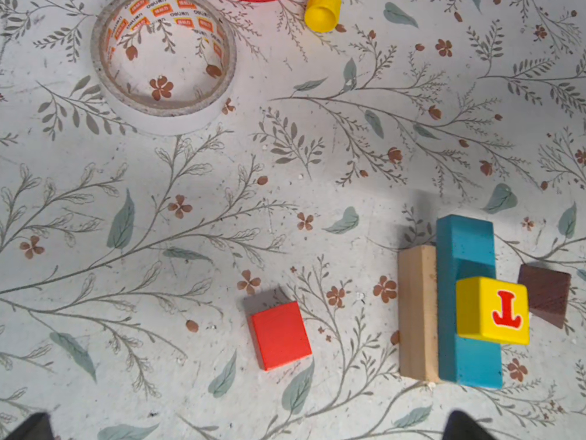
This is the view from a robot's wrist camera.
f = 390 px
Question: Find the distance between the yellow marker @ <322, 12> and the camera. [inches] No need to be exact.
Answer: Around 11 inches.

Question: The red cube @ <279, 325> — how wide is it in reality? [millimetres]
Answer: Around 30 millimetres.

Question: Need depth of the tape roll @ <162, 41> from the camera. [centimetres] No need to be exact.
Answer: Around 28 centimetres.

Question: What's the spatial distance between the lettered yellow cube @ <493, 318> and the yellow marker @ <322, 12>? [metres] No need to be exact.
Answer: Around 0.22 metres.

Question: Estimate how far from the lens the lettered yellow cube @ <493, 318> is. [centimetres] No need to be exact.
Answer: Around 20 centimetres.

